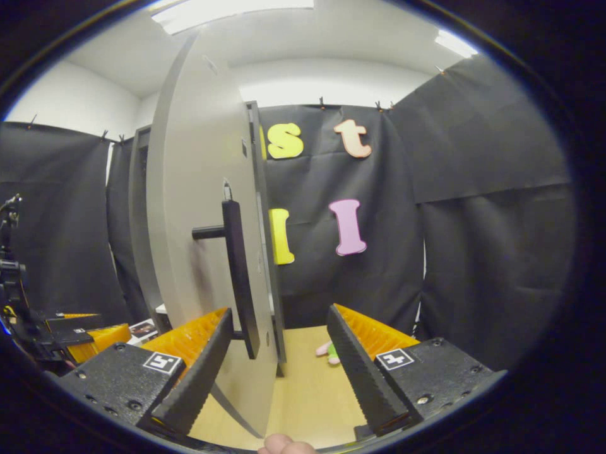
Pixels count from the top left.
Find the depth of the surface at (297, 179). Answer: 1041 millimeters
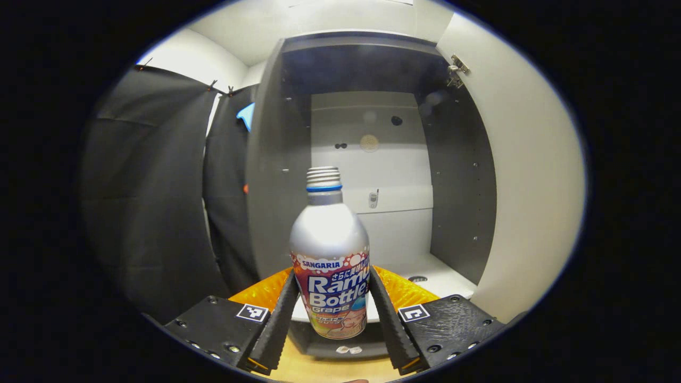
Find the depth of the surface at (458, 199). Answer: 299 millimeters
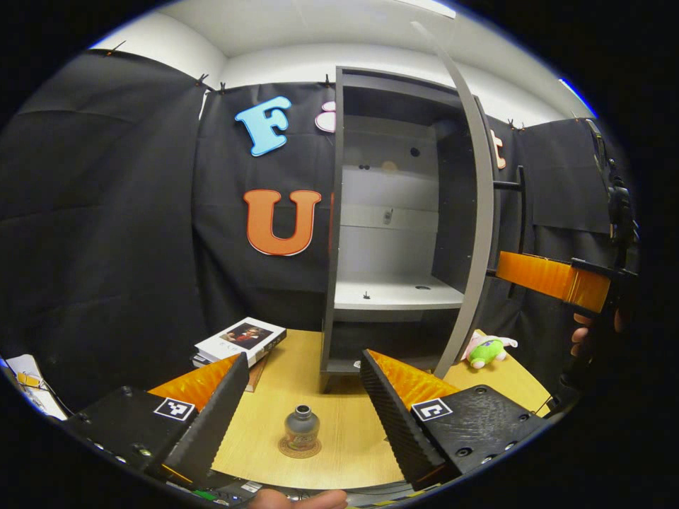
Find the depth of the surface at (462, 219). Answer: 538 millimeters
